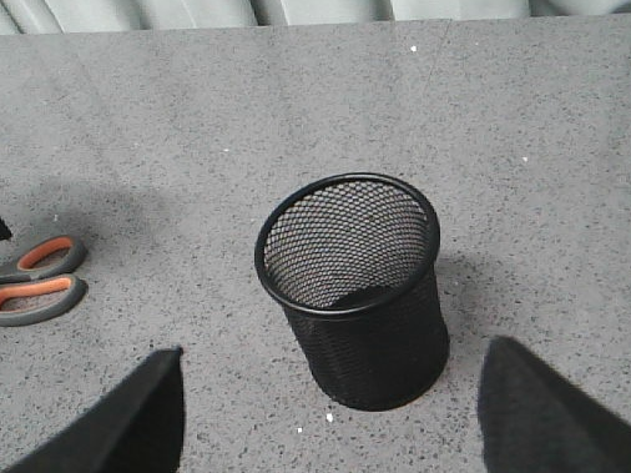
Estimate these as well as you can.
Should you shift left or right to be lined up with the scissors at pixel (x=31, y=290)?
Looks like left.

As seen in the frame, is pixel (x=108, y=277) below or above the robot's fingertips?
In the frame, pixel (x=108, y=277) is above the robot's fingertips.

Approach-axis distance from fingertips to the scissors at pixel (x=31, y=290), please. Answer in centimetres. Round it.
30 cm from the fingertips.

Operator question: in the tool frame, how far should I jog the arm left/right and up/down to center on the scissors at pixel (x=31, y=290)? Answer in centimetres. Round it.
Move the gripper 21 cm left and 13 cm down.

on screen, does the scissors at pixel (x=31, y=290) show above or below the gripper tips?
In the 2D image, the scissors at pixel (x=31, y=290) is above the gripper tips.

